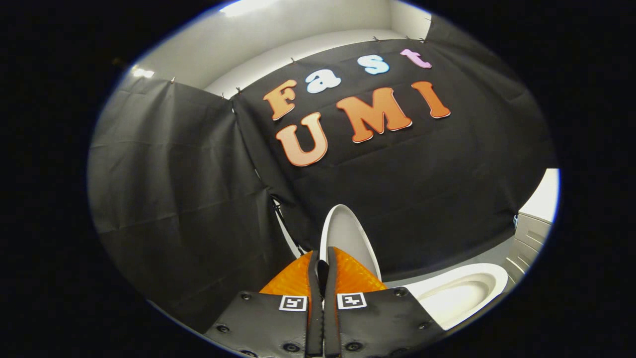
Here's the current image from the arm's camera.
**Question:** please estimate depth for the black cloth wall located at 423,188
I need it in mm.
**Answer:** 847

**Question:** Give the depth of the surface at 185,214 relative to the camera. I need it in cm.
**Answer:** 56.4

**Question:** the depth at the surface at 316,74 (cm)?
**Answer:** 93.0

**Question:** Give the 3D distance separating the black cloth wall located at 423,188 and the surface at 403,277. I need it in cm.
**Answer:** 84.9

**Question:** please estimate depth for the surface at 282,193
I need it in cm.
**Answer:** 121.6

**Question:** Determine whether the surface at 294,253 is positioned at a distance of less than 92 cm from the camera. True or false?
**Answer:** false

